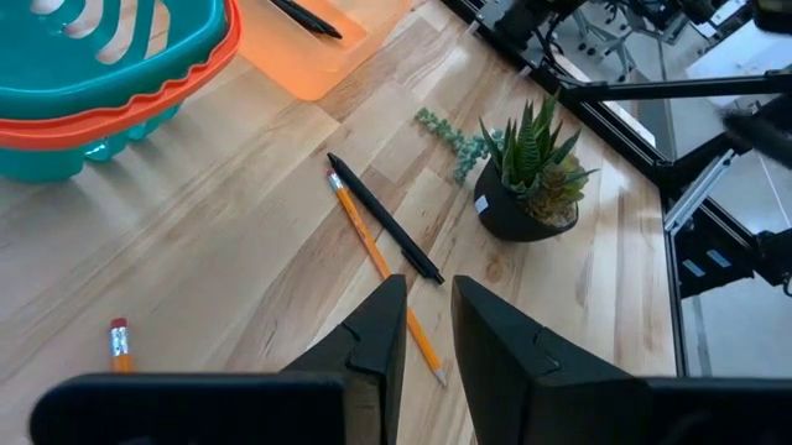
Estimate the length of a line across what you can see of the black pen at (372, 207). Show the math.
Physical size ≈ 14.6 cm
Edges: (328, 157), (439, 283)
Apparent size = √((439 − 328)² + (283 − 157)²) = 168 px
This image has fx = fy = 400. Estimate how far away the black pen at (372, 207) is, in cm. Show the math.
Depth = focal length × physical size / apparent size = 400 × 14.6 / 168 = 34.8 cm
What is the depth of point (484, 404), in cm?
7.8
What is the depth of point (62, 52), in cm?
28.6
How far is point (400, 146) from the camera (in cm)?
41.3
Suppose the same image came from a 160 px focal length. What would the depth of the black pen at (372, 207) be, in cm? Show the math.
Depth = focal length × physical size / apparent size = 160 × 14.6 / 168 = 13.9 cm
